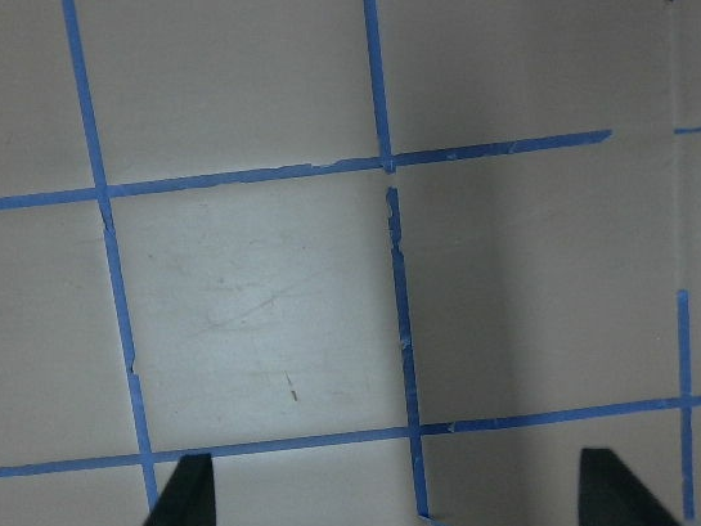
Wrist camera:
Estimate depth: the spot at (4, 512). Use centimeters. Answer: That's 54.5cm.
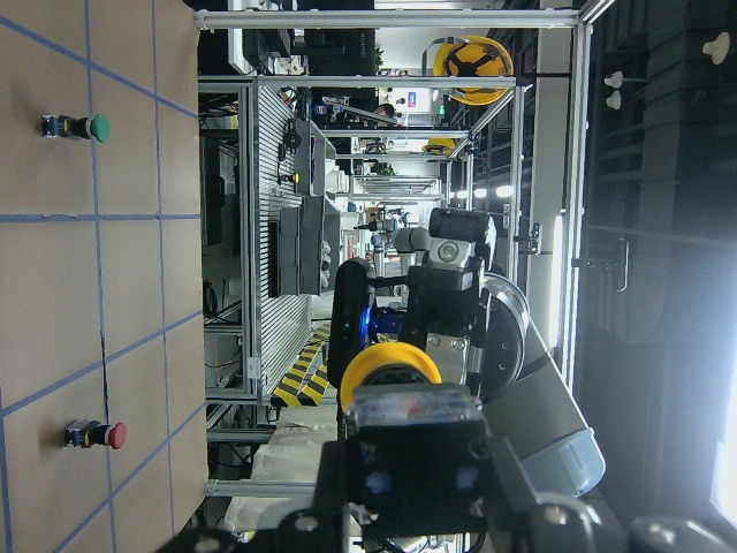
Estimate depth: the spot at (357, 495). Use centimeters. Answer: That's 13.9cm.
